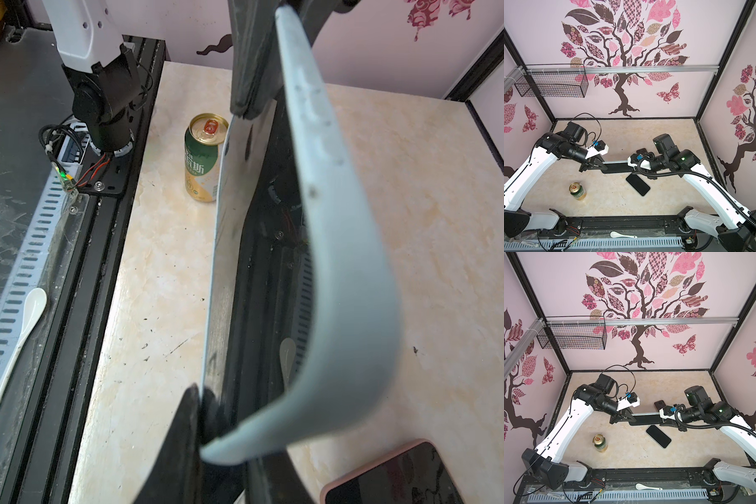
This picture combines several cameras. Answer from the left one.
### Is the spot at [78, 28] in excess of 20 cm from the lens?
yes

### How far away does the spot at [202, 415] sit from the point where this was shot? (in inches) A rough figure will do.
roughly 3 in

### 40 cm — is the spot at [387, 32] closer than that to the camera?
no

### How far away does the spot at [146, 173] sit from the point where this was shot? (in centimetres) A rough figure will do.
roughly 44 cm

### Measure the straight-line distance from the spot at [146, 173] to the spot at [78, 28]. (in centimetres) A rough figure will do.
roughly 20 cm

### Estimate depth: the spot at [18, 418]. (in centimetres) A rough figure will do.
roughly 28 cm

